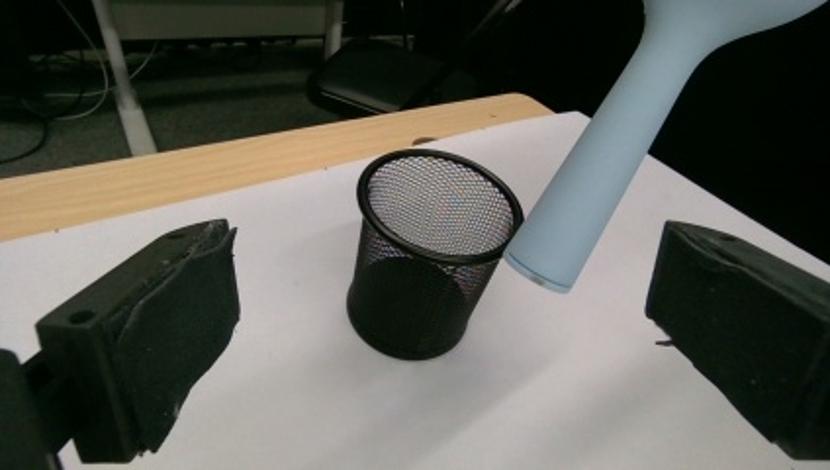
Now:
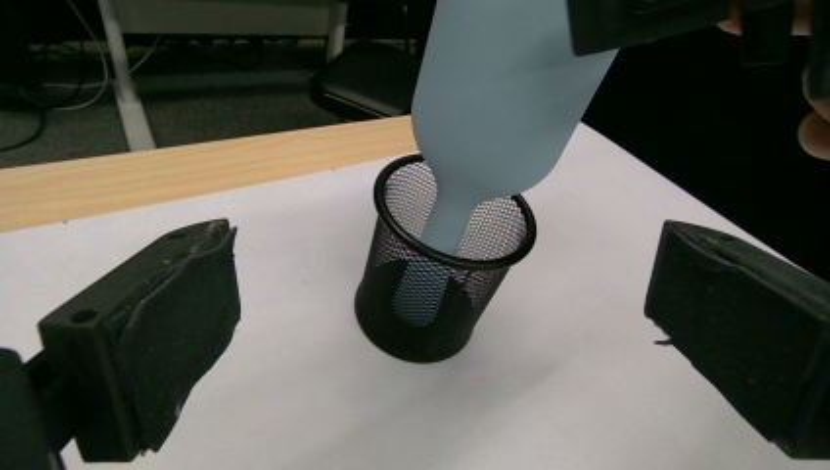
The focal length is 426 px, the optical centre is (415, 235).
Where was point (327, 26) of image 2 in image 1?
[324, 25]
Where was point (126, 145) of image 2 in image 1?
[128, 152]
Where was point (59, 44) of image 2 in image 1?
[59, 53]
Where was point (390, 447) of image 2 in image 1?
[383, 445]
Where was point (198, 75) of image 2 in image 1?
[198, 79]
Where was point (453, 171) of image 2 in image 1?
moved
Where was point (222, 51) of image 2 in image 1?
[220, 55]
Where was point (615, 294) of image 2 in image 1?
[613, 285]
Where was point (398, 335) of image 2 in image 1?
[390, 333]
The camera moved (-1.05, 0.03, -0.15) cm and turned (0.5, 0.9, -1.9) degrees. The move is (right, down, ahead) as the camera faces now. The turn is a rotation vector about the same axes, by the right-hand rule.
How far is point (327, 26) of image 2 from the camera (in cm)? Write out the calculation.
Same point in image 1: (324, 25)
Lens distortion: small
Corrected for the turn = (324, 25) rotated by (-0.5, -0.9, 1.9) degrees = (324, 26)
Shift in x = 324 - 327 = -3 px, too small to triangulate
Estimated depth: about 162.0 cm
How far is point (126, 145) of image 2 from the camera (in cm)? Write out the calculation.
Same point in image 1: (128, 152)
Lens distortion: small
Corrected for the turn = (128, 152) rotated by (-0.5, -0.9, 1.9) degrees = (122, 145)
Shift in x = 122 - 126 = -4 px, too small to triangulate
Estimated depth: about 130.3 cm
